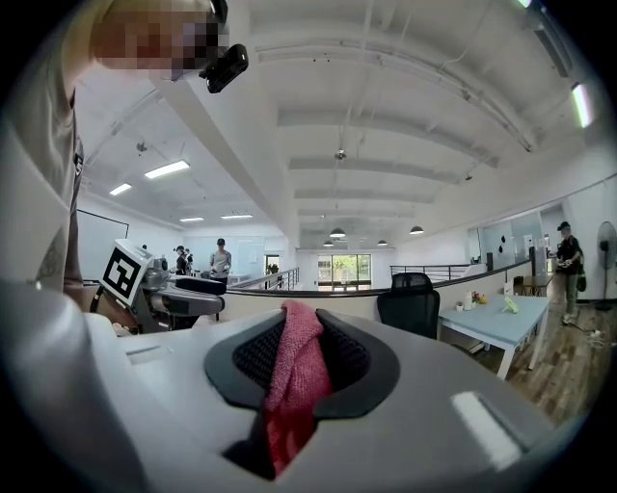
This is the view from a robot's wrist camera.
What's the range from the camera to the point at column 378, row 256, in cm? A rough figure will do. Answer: Estimated at 605 cm.
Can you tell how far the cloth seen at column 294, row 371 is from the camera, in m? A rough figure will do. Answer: Maybe 0.07 m.
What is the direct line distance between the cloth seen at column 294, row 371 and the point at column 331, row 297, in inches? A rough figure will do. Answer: Straight line: 42 in.
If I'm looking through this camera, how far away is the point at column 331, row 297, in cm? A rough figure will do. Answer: 104 cm or so.
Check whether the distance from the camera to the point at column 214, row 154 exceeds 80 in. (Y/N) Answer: N
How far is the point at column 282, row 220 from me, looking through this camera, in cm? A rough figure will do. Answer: 343 cm from the camera.
